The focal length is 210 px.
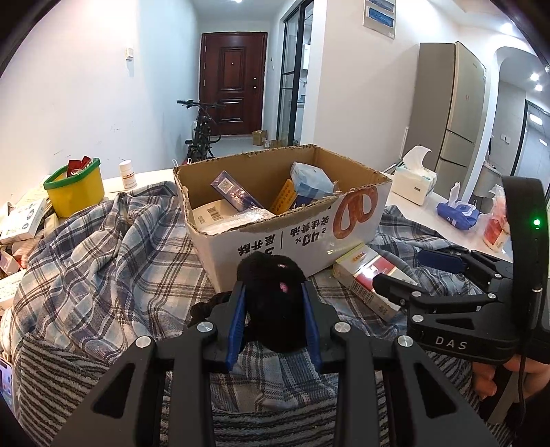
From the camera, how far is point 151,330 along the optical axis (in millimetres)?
152

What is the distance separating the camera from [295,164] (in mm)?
255

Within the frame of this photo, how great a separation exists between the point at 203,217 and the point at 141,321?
0.395ft

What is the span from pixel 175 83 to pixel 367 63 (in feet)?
6.231

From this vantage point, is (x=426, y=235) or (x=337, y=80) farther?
(x=337, y=80)

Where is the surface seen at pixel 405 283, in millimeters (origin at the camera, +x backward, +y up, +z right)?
(-135, -39, 99)

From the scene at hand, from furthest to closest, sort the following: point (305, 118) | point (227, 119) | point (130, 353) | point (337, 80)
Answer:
1. point (227, 119)
2. point (305, 118)
3. point (337, 80)
4. point (130, 353)

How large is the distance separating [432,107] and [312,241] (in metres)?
1.896

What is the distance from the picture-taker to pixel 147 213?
23.8 cm

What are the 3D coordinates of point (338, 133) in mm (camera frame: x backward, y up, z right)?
(-1480, 778, 501)

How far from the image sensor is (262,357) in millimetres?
148

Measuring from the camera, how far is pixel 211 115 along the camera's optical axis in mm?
3437

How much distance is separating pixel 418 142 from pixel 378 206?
1.827 m

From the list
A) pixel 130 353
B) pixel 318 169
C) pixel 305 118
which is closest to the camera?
pixel 130 353

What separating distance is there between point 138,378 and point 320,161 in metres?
0.315

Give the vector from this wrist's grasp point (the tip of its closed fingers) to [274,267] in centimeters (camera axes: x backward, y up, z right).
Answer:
(1.3, 1.5, 0.0)

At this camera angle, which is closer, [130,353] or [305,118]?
[130,353]

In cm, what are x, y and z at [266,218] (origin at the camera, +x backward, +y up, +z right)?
(-14.6, 0.9, -0.5)

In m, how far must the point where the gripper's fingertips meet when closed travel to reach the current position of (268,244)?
0.038

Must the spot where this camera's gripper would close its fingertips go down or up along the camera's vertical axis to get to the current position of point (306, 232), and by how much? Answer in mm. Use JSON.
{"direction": "up", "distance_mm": 35}

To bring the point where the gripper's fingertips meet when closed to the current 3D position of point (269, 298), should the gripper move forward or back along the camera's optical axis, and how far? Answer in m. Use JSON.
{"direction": "back", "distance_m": 0.025}

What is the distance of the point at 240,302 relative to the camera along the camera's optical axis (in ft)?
0.312

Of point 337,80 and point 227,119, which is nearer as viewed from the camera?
point 337,80

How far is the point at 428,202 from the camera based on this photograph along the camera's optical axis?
42.7cm

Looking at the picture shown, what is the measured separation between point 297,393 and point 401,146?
2125 mm

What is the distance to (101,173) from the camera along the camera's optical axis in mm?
714

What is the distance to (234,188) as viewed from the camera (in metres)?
0.203
